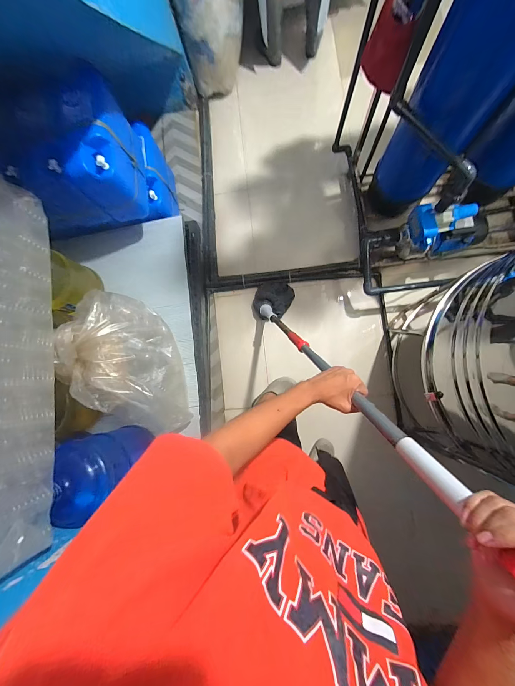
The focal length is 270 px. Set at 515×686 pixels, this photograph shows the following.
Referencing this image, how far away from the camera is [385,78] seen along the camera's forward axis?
954mm

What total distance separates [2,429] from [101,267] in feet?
2.966

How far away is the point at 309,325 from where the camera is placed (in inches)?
56.56

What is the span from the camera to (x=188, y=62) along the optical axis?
1439 mm

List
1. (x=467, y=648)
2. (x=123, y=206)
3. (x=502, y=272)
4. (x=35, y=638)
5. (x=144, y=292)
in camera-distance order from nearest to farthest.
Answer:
(x=35, y=638) → (x=467, y=648) → (x=502, y=272) → (x=123, y=206) → (x=144, y=292)

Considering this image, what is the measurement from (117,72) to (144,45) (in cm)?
17.7

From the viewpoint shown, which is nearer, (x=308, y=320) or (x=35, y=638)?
(x=35, y=638)

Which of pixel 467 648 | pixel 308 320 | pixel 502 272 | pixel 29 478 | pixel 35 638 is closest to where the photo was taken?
pixel 35 638

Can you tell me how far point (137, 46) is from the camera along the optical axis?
4.133 feet

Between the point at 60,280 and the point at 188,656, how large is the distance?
1.350 metres

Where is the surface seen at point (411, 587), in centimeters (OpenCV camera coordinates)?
(82.0, 129.9, 144.0)

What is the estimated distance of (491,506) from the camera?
251 millimetres

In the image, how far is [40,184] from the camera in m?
1.002

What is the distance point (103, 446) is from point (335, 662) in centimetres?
97.1

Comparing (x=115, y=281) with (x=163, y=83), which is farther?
(x=163, y=83)

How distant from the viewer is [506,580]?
237 millimetres

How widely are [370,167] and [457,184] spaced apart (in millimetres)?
559

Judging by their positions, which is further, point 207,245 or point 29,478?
point 207,245

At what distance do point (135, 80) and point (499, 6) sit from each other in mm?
1506

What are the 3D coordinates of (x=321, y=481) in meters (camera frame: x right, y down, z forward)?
(0.107, 0.232, 0.456)

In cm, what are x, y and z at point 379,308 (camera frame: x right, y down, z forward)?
(64.4, -18.4, 143.1)

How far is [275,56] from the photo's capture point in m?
1.612

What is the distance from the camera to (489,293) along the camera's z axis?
0.713m
